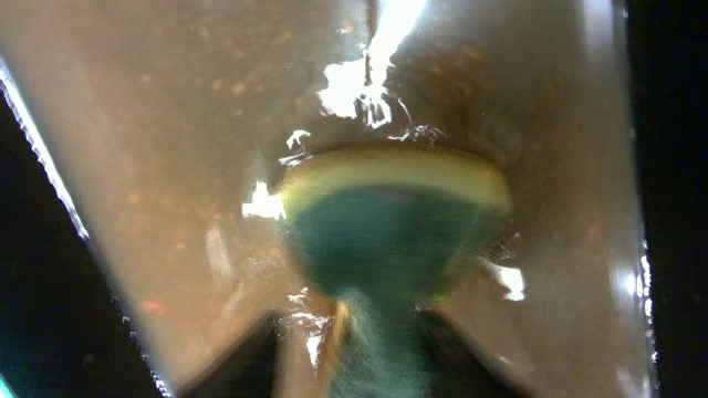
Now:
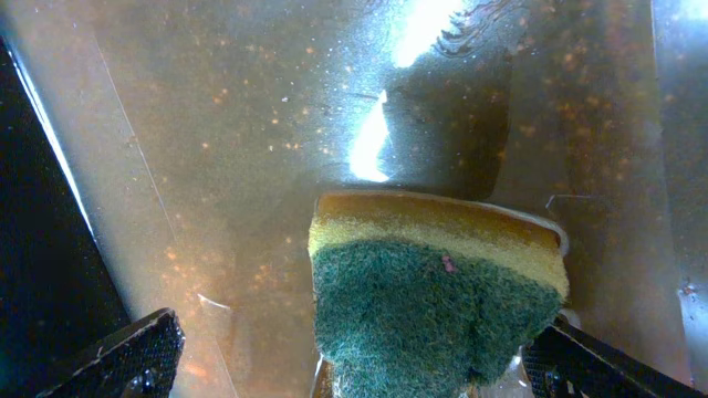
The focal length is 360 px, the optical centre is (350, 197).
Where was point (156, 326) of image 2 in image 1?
on the gripper
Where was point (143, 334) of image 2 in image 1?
on the gripper
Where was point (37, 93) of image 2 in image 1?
out of view
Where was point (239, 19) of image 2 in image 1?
out of view
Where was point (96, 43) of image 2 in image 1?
out of view
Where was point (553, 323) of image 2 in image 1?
on the gripper
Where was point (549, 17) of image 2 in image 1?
out of view
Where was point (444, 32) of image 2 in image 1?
out of view
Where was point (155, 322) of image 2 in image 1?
on the gripper
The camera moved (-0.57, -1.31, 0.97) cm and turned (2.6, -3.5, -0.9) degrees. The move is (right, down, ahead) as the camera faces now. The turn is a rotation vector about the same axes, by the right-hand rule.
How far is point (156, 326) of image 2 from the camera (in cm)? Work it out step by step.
Match in image 1: it moves with the camera, so can't triangulate
Depth by eye ≈ 8.4 cm
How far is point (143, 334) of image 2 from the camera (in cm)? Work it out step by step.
Match in image 1: it moves with the camera, so can't triangulate
Depth by eye ≈ 7.9 cm
